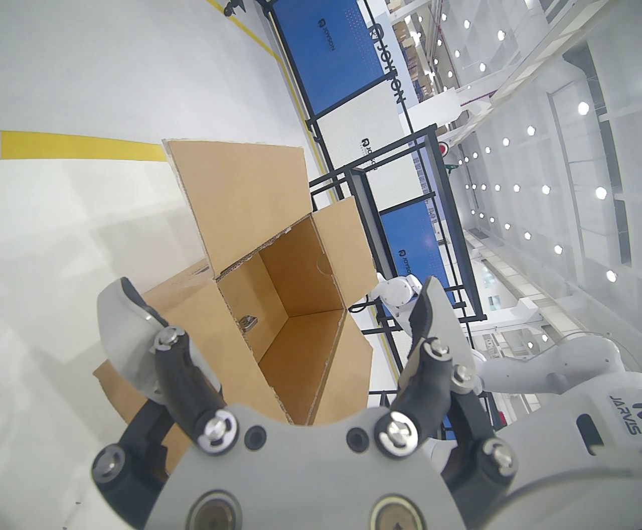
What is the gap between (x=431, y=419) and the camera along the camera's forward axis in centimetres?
6.5

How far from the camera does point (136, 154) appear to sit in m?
1.023

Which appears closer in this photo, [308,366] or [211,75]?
[308,366]

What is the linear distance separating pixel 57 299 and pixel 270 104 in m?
2.668

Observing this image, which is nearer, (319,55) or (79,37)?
(79,37)

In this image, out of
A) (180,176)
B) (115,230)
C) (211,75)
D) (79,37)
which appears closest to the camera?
(180,176)

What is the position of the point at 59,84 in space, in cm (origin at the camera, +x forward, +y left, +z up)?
(80.5, 94.6, 70.6)

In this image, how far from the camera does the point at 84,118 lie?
866mm

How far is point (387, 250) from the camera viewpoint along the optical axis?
1.337 metres

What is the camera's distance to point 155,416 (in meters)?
0.078

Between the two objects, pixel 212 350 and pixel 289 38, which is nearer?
pixel 212 350

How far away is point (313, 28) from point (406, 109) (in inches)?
59.70

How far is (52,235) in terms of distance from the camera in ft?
0.806

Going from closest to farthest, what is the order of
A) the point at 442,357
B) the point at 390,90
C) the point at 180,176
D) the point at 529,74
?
the point at 442,357 < the point at 180,176 < the point at 390,90 < the point at 529,74

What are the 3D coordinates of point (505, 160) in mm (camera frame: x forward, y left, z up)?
(4613, -4013, 2187)

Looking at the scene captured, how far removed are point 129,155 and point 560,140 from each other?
557.7 centimetres

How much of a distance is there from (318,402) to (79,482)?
274 millimetres

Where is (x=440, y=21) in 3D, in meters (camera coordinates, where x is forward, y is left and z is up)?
(3.851, -2.360, 4.375)

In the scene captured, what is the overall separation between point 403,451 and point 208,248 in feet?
0.668

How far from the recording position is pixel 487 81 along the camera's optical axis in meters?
3.595

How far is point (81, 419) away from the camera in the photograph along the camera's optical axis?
229 mm

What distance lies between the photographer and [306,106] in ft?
9.984

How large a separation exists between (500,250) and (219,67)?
630.5 cm
